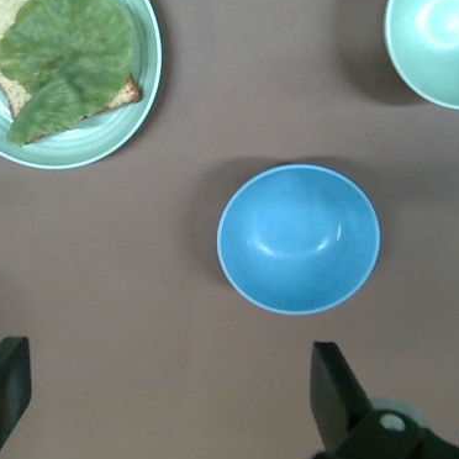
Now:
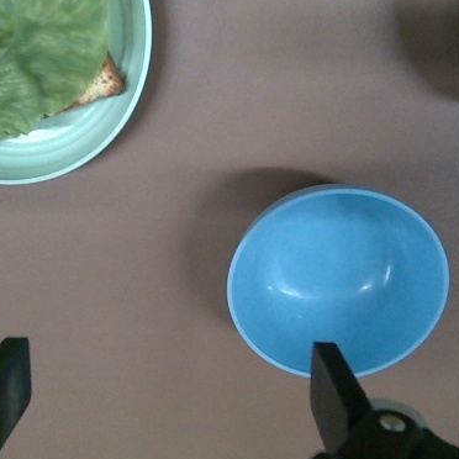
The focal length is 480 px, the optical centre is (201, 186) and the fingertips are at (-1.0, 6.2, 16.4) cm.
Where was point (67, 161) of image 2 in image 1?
[98, 151]
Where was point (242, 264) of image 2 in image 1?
[227, 225]
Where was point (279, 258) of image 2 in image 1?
[255, 221]
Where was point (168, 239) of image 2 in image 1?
[173, 212]
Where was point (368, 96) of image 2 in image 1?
[319, 101]
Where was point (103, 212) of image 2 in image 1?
[123, 192]
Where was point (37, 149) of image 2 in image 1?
[76, 144]
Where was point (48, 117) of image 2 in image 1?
[86, 118]
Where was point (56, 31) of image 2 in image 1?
[93, 56]
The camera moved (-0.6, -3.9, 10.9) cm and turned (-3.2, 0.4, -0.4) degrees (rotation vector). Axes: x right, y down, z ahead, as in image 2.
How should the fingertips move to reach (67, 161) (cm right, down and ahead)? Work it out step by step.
In image 1: (98, 151)
Lens distortion: small
With the camera's turn undone = (98, 151) rotated by (3.2, -0.4, 0.4) degrees = (94, 123)
Shift in y = 123 - 161 = -38 px
Pixels from centre = 123 - 186 = -63 px
Depth = (focal length * move down - pixels from centre * move ahead) / shift = (480 * (-3.9) - (-63) * 10.9) / (-38) = (-1872 - (-686.7)) / (-38) = -1185.3 / (-38) = 31.2 cm
Right of the camera = (x - centre x) * depth / focal length = (67 - 201) * 31.2 / 480 = -8.7 cm
Down from the camera = (y - centre y) * depth / focal length = (161 - 186) * 31.2 / 480 = -1.6 cm
From the fingertips = (right, down, depth) - fingertips = (-8.7, -1.6, 31.2) - (-1.0, 6.2, 16.4) = (-7.7, -7.8, 14.8) cm
Between the fingers? no
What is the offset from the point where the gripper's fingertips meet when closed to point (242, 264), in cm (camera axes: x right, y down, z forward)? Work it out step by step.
In image 1: (227, 225)
Lens distortion: small
With the camera's turn undone = (227, 225) rotated by (3.2, -0.4, 0.4) degrees = (223, 198)
Shift in y = 198 - 264 = -66 px
Pixels from centre = 198 - 186 = 12 px
Depth = (focal length * move down - pixels from centre * move ahead) / shift = (480 * (-3.9) - 12 * 10.9) / (-66) = (-1872 - 130.8) / (-66) = -2002.8 / (-66) = 30.3 cm
Right of the camera = (x - centre x) * depth / focal length = (242 - 201) * 30.3 / 480 = 2.6 cm
Down from the camera = (y - centre y) * depth / focal length = (264 - 186) * 30.3 / 480 = 4.9 cm
From the fingertips = (right, down, depth) - fingertips = (2.6, 4.9, 30.3) - (-1.0, 6.2, 16.4) = (3.6, -1.3, 13.9) cm
Between the fingers? no
